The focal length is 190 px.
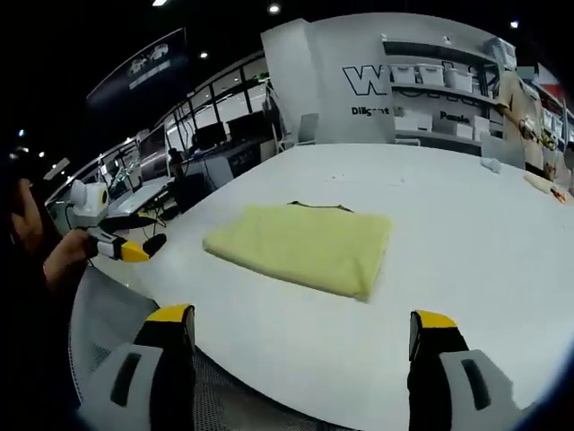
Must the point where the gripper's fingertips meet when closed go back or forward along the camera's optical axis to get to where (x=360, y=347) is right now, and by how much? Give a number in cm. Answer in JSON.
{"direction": "forward", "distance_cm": 5.0}

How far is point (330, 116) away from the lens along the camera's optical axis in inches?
94.52

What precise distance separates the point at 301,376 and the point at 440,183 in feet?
2.020

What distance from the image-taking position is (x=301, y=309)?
9.47 inches

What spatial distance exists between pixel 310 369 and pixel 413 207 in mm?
394

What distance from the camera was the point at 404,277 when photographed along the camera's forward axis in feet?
0.800

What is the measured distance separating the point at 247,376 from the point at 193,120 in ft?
18.091

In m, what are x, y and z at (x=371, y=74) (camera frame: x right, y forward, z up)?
(0.995, 1.799, 2.032)

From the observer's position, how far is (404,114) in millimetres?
1659

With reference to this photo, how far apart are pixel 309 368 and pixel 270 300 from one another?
11.9 cm

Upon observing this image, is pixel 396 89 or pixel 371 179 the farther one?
pixel 396 89

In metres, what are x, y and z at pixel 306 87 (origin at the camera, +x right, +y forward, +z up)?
(0.113, 2.070, 1.859)

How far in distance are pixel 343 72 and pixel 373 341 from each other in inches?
114.25

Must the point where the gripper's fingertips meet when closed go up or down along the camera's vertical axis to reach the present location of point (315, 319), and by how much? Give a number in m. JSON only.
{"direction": "down", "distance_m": 0.067}

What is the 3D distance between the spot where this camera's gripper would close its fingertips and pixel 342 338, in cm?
11.2

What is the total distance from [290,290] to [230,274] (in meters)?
0.123

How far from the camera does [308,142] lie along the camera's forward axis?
2.150m

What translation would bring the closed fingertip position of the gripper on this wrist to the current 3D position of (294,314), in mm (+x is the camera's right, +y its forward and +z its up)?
(-16, 107, -66)

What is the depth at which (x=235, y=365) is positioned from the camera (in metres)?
0.177

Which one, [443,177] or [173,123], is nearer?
[443,177]

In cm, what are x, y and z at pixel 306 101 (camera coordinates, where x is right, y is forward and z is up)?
(11.4, 217.7, 166.8)

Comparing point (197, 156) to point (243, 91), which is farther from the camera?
point (243, 91)

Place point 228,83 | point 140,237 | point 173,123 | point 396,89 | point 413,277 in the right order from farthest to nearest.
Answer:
point 173,123
point 228,83
point 396,89
point 140,237
point 413,277

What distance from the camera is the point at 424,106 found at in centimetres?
172.3

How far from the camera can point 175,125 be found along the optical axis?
4236 millimetres

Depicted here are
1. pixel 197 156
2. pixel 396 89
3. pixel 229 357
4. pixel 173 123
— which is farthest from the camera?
pixel 173 123

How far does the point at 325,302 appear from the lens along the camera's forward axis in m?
0.243
